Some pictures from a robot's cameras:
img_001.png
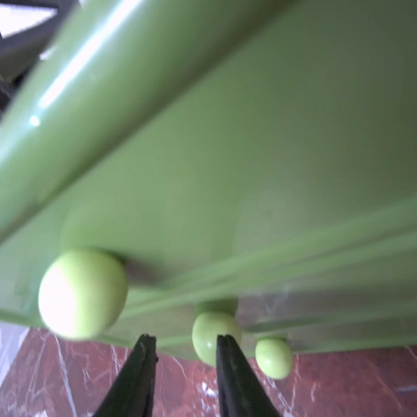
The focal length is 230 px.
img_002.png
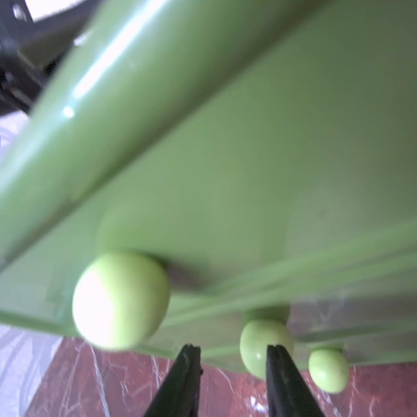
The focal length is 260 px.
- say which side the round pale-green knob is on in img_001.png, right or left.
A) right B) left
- B)
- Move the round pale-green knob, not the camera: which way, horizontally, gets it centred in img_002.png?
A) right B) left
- A)
